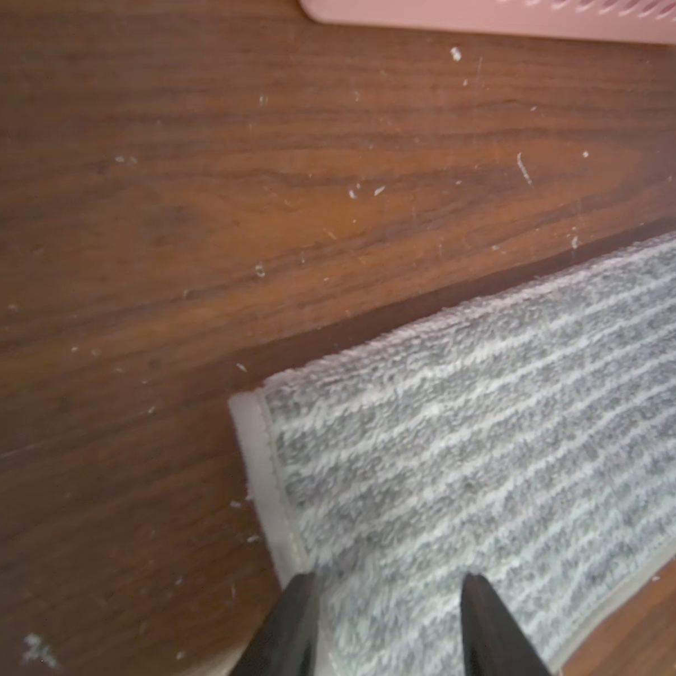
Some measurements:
### Quick check: fingertips to the fabric @ (x=519, y=445), along the approach axis, how far? (in centimetres) Just the number.
5

### From the jaws, how far left or right is the fabric @ (x=519, y=445)? (in centimetres)
right 5

